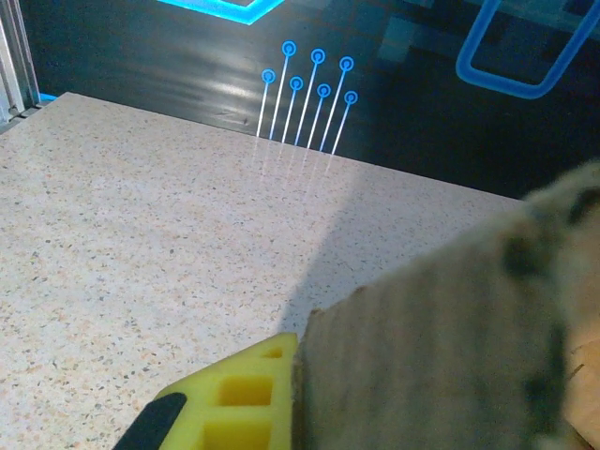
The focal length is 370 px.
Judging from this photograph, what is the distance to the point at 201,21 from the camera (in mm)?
429

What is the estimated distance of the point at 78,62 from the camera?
1.523ft

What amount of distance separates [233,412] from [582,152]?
0.624 metres

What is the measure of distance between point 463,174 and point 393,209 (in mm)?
161

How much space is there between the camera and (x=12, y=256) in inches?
11.15

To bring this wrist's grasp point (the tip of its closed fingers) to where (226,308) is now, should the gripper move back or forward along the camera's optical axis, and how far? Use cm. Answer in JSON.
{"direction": "forward", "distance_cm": 20.1}

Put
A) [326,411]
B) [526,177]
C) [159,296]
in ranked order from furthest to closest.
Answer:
1. [526,177]
2. [159,296]
3. [326,411]

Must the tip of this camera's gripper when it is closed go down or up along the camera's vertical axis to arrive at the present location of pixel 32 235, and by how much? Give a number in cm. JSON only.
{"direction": "up", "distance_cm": 2.5}

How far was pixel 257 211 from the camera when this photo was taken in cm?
39.4

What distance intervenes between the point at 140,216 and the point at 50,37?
0.952 ft

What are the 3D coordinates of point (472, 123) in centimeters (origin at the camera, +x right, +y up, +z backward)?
(23.4, 13.7, -49.1)

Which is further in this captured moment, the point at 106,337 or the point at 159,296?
the point at 159,296

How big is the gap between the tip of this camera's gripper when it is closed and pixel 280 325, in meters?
0.206

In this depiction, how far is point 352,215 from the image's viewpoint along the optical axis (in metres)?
0.429

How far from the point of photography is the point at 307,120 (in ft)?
1.638

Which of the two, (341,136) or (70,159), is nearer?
(70,159)

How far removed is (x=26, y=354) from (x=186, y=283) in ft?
0.370

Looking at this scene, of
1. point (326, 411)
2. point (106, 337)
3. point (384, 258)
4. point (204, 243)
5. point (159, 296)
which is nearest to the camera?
point (326, 411)

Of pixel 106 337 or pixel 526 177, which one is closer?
pixel 106 337

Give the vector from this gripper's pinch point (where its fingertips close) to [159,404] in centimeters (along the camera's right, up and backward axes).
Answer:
(-2.5, 0.4, 3.2)

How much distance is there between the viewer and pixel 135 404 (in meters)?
0.225

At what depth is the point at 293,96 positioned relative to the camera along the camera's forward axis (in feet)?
1.575

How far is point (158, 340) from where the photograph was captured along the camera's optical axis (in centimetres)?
26.0

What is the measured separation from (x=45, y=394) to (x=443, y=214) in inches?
17.56

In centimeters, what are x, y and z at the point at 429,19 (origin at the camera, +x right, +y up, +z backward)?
(15.0, 23.7, -41.7)

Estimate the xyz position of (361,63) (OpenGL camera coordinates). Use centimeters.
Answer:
(7.6, 20.0, -45.1)

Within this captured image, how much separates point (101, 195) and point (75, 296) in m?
0.123
